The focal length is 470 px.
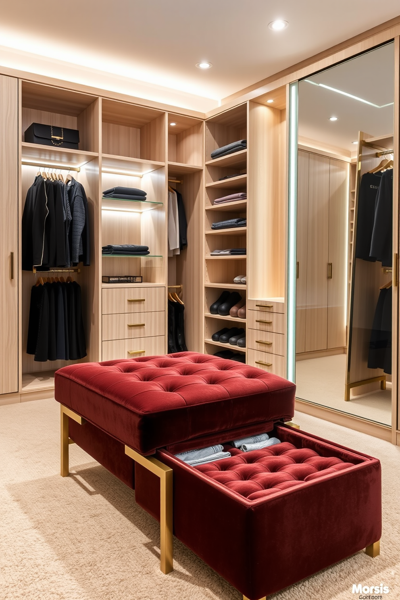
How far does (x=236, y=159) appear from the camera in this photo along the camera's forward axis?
4.29 m

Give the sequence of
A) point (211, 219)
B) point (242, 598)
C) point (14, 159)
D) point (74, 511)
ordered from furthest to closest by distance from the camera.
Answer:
point (211, 219), point (14, 159), point (74, 511), point (242, 598)

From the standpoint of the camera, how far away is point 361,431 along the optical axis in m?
3.15

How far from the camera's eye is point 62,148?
3.80 m

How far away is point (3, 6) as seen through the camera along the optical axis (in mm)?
3094

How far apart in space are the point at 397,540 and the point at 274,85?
3.25 m

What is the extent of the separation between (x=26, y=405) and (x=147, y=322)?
47.9 inches

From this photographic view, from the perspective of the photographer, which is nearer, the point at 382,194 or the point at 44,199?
the point at 382,194

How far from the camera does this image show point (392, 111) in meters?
2.91

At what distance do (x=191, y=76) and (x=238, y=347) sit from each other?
2.45 metres

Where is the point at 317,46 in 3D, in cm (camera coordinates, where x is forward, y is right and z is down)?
(348, 86, -186)

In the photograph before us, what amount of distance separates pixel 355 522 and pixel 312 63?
3.12 meters

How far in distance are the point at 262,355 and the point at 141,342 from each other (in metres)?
1.08

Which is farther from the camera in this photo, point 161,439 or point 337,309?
point 337,309

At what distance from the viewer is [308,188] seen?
140 inches

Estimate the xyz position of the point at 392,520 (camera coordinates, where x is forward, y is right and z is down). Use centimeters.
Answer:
(201, 81, 93)

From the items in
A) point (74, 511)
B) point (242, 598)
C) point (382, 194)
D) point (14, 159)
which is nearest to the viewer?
point (242, 598)

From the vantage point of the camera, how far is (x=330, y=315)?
342 centimetres

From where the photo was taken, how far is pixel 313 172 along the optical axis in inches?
138

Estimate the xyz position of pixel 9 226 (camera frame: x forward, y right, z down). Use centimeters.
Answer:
(360, -144, -56)

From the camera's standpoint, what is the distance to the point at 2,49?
146 inches

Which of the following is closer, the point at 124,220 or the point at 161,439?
the point at 161,439

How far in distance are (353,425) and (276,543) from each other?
2030 mm
